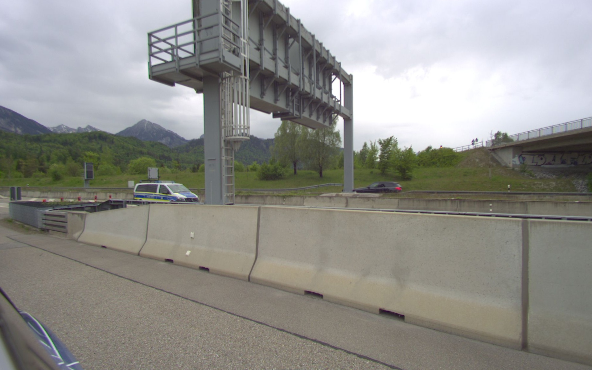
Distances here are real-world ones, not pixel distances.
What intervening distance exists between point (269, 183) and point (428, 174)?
27124mm

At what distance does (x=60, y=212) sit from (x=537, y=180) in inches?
1970

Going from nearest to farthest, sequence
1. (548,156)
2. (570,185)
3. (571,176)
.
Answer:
(570,185)
(571,176)
(548,156)

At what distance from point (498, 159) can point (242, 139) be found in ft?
196

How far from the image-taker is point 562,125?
1583 inches

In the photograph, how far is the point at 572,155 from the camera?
159 feet

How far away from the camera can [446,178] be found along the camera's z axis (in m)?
49.5

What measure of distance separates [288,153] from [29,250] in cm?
5192

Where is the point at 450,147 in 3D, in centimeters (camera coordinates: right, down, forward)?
(3228, -713, 6262)

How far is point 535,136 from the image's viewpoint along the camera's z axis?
149ft

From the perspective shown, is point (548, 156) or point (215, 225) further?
point (548, 156)

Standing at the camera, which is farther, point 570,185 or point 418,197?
point 570,185

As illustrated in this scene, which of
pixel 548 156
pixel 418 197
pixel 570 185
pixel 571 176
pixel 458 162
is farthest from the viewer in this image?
pixel 458 162

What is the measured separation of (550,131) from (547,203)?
34154mm

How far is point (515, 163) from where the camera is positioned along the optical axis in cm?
5194

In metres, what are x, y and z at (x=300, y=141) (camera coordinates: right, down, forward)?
(1.58, -7.03, 52.55)

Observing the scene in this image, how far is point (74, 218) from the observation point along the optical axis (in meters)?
9.63

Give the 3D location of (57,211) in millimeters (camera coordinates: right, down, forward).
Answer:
(-8284, 954, 10891)

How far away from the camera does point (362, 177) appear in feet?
169

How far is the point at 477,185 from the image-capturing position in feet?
132

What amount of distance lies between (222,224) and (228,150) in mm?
4628

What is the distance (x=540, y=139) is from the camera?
44.1 meters

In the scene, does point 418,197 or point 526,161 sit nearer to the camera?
point 418,197
